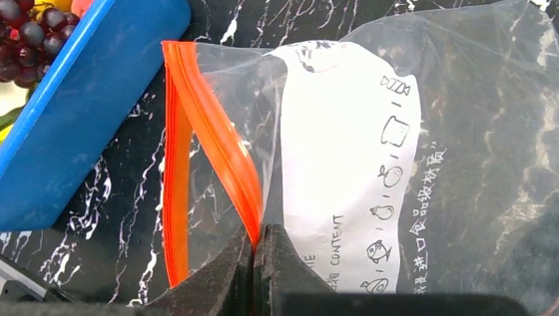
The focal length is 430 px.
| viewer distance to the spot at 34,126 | 0.41 m |
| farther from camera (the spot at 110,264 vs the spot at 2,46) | the spot at 110,264 |
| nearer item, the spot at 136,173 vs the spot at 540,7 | the spot at 540,7 |
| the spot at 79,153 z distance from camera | 0.49 m |
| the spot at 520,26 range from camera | 0.34 m |
